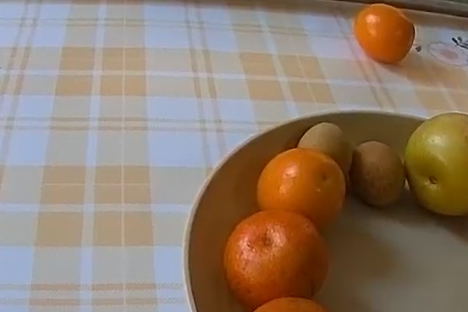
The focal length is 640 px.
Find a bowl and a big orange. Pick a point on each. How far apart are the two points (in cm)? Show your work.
Bowl: pixel (415, 286), depth: about 25.4 cm
Big orange: pixel (302, 179), depth: about 24.3 cm
Offset in the image plane: about 6.6 cm
Depth offset = 25.4 - 24.3 = 1.1 cm
Distance = sqrt(offset in the image plane^2 + depth offset^2) = sqrt(6.6^2 + 1.1^2) = 6.7 cm
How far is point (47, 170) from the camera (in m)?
0.282
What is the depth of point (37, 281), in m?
0.237
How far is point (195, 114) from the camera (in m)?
0.325
